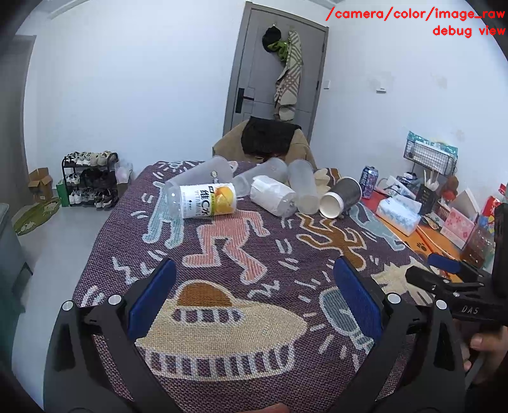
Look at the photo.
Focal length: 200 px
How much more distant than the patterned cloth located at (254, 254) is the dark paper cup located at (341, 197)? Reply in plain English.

It's 12.7 cm deeper.

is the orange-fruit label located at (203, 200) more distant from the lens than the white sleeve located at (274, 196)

no

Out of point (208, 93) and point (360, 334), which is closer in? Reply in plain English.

It looks like point (360, 334) is nearer.

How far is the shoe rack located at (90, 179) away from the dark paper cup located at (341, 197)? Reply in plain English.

200.8 cm or so.

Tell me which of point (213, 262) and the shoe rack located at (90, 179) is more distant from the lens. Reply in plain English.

The shoe rack located at (90, 179).

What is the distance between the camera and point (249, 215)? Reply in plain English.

Approximately 42.2 cm.

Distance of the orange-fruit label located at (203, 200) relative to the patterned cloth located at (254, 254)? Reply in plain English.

Looks like 13.4 cm.

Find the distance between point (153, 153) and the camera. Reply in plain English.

That's 163.9 cm.

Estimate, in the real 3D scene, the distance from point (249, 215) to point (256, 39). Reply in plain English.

Approximately 177.5 cm.

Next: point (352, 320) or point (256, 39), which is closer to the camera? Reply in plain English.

Point (352, 320) is closer.

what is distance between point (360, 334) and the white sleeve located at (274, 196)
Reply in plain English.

30.8 cm or so.

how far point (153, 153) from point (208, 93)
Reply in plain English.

The distance is about 75.9 cm.

